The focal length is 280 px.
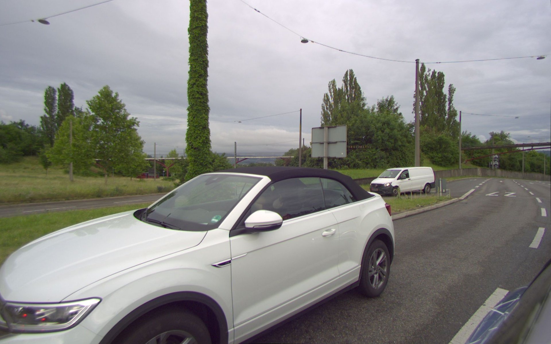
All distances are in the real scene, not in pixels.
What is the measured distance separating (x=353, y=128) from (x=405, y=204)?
2464 cm

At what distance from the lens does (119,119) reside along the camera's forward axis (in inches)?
1164

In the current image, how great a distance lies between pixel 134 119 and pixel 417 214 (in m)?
29.2

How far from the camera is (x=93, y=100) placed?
29585 mm

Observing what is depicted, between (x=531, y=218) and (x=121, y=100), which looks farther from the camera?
(x=121, y=100)

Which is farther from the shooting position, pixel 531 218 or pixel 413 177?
pixel 413 177

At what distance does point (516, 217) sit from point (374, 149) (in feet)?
79.3

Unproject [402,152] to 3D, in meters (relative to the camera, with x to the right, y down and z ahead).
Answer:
(15.06, -1.82, 32.93)

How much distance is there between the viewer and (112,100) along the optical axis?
30.0 m

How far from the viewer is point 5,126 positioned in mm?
79455

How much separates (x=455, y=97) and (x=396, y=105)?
155ft

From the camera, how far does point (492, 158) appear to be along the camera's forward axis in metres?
74.0

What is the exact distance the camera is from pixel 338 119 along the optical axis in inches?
1561

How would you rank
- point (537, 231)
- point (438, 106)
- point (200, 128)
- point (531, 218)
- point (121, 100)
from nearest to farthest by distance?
point (537, 231), point (531, 218), point (200, 128), point (121, 100), point (438, 106)

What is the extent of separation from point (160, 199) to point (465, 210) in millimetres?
11306

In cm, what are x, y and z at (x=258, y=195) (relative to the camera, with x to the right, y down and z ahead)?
(-15, 28, 307)

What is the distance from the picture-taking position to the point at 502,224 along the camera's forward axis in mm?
8082

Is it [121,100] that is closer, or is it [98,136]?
[98,136]

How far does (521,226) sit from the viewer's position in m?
7.62

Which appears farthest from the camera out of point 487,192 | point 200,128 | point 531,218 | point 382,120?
point 382,120

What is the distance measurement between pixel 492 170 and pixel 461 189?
64836mm

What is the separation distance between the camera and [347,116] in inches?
1526

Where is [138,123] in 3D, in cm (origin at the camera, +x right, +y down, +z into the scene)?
(-1398, -459, 2992)
